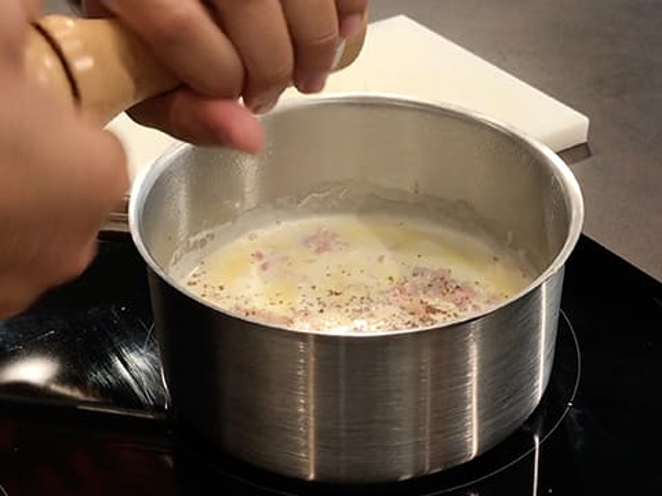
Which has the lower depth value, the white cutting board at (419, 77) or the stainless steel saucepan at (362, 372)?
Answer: stainless steel saucepan
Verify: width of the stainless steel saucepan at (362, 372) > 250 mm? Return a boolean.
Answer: false
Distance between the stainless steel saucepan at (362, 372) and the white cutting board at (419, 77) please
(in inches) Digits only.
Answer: 11.8
